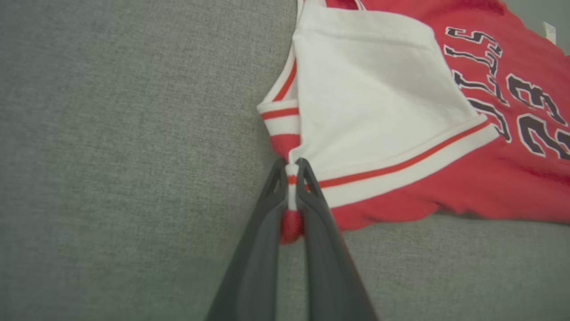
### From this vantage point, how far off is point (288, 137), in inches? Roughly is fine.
5 inches.

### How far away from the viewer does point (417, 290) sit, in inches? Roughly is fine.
Roughly 5 inches from the viewpoint.

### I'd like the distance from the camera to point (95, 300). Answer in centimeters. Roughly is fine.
Estimated at 9 centimeters.

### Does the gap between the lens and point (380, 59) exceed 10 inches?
no

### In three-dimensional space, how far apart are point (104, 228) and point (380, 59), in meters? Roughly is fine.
Just about 0.18 meters.

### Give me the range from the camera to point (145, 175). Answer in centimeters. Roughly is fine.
Roughly 10 centimeters from the viewpoint.

